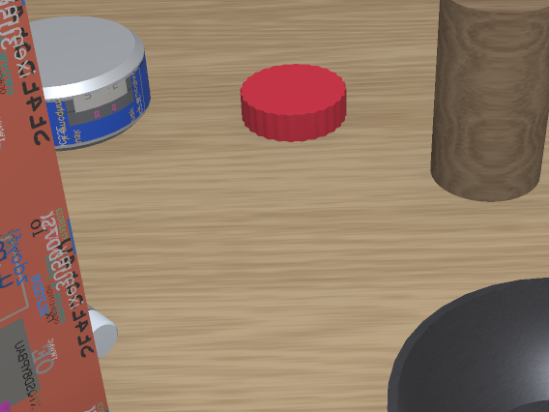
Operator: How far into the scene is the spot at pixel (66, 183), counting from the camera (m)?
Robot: 0.467
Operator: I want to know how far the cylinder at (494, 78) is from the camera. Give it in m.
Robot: 0.405
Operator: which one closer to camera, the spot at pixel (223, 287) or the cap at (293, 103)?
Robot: spot at pixel (223, 287)
